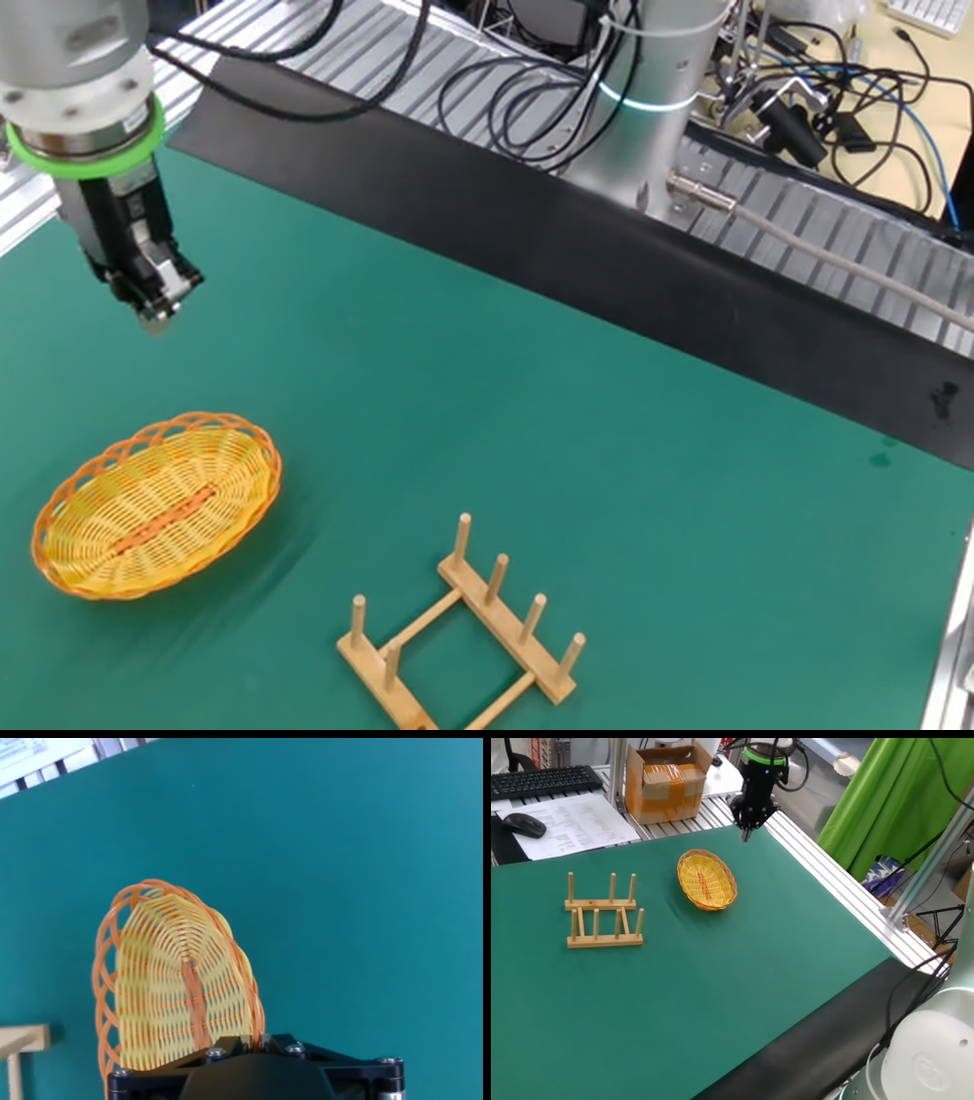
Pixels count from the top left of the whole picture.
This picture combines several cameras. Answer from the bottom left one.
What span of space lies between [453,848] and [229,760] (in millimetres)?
248

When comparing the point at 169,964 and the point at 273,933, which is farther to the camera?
the point at 273,933

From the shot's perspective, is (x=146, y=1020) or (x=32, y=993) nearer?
(x=146, y=1020)

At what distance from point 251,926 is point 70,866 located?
186 millimetres

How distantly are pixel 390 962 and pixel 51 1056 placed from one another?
34.9 centimetres

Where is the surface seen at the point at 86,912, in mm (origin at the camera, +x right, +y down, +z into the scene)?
(-152, -6, 452)

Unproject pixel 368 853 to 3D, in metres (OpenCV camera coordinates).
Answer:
(0.131, -0.068, 0.463)

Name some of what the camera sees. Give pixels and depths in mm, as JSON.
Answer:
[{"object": "dish", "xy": [176, 989], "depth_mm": 270}]

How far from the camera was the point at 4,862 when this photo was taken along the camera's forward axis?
44.9 centimetres

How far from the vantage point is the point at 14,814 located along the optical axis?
45.0 cm

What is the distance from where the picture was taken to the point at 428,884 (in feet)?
1.527

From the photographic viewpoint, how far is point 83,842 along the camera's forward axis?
0.452 meters

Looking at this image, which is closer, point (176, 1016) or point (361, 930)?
point (176, 1016)

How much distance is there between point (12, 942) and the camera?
0.449m

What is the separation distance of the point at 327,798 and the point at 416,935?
0.554ft

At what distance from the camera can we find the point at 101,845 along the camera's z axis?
45.3cm

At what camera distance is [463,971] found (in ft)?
1.530

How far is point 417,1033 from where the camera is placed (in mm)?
464
